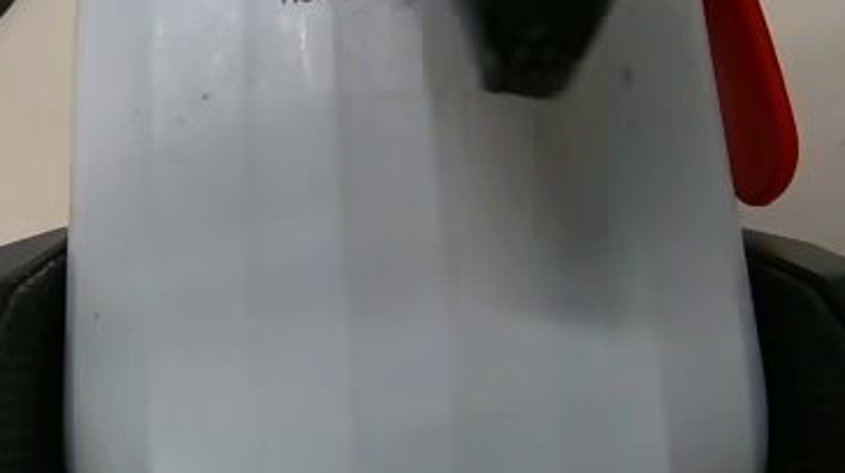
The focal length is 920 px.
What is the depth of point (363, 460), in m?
0.069
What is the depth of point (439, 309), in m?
0.071
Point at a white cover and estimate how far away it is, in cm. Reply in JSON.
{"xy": [416, 411], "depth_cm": 6.9}
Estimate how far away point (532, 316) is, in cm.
7.0
